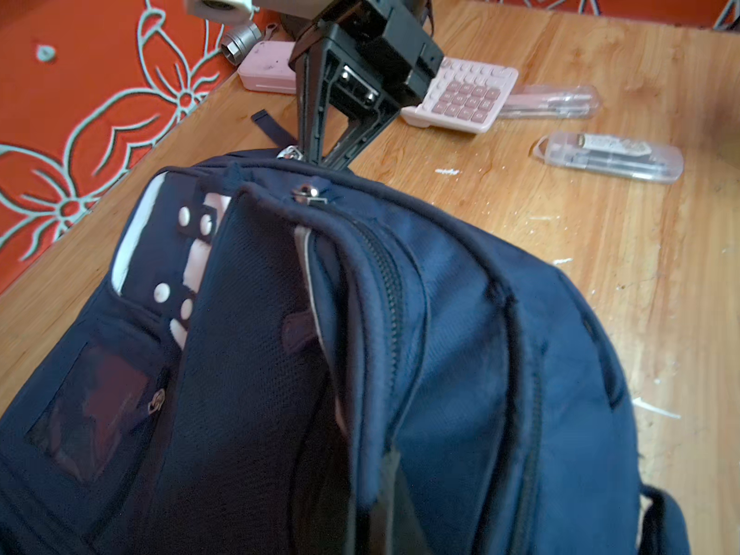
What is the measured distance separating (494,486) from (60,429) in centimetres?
32.7

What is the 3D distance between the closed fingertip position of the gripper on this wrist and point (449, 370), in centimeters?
3.5

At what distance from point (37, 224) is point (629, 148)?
728mm

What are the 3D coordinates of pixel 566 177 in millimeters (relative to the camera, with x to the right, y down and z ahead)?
(226, -108, 363)

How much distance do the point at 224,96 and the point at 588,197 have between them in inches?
21.18

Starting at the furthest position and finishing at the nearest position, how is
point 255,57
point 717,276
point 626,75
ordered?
point 255,57
point 626,75
point 717,276

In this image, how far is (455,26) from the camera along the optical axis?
1.694 ft

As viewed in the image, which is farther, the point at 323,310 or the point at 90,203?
the point at 90,203

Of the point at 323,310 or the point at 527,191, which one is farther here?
the point at 527,191

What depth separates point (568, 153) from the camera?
0.361m

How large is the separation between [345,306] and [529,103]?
43.2 cm

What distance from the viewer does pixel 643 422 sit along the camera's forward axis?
25.5 cm

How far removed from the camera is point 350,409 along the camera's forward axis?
81 mm

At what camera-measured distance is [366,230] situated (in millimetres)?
107

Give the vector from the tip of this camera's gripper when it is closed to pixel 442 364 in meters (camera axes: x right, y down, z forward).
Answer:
(0.026, -0.022, 0.005)

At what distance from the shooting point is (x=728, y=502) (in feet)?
0.756

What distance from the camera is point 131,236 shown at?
0.259 meters

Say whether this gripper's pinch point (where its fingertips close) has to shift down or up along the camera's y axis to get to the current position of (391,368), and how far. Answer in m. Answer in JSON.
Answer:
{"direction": "up", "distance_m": 0.025}

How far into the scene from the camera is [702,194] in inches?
13.27

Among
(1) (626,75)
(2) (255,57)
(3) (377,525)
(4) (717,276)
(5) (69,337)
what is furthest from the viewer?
(2) (255,57)

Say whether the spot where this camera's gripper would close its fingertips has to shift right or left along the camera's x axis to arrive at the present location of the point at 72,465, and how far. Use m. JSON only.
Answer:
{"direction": "left", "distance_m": 0.221}

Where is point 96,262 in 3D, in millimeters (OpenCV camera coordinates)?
(-338, -17, 374)

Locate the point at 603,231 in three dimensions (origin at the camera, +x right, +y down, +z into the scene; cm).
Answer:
(24.2, -4.5, 32.9)

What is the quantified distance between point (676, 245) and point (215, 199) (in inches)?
16.59

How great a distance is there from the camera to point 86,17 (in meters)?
0.363

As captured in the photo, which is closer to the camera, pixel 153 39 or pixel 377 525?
pixel 377 525

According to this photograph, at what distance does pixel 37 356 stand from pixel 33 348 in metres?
0.011
